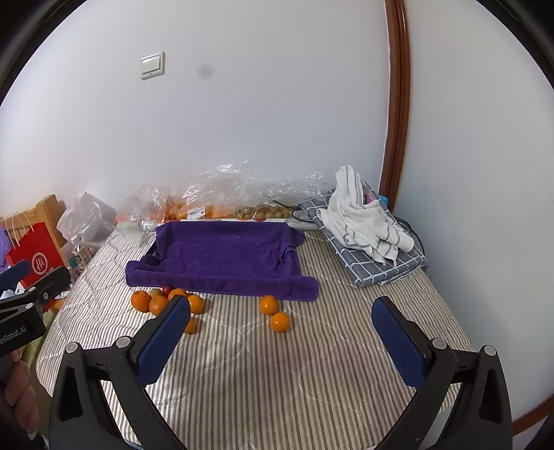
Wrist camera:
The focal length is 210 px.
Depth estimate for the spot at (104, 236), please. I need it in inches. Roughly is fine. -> 24 in
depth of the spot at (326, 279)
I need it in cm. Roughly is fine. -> 42 cm
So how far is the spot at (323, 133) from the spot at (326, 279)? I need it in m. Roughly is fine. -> 0.45 m
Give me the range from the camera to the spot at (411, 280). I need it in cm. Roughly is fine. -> 42 cm
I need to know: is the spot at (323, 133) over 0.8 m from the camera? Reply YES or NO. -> NO
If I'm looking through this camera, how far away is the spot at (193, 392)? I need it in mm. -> 219 mm
